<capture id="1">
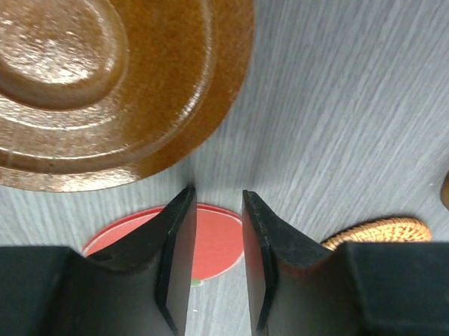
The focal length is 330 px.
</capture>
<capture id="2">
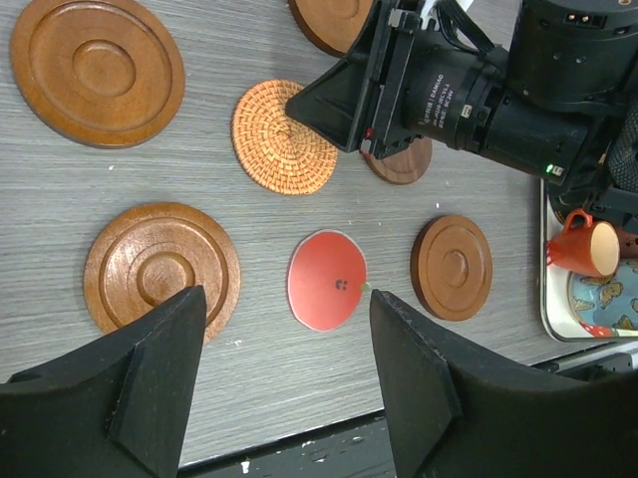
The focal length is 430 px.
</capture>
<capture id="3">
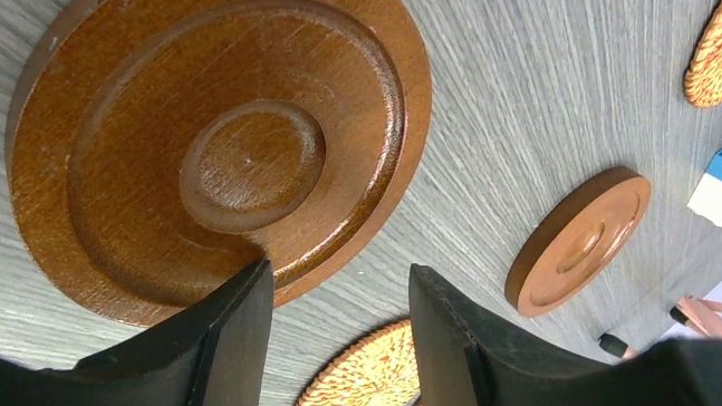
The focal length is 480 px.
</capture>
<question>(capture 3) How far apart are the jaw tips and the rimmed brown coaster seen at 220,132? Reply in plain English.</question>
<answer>From the end effector fingertips to the rimmed brown coaster seen at 220,132 it is 5.8 cm.</answer>
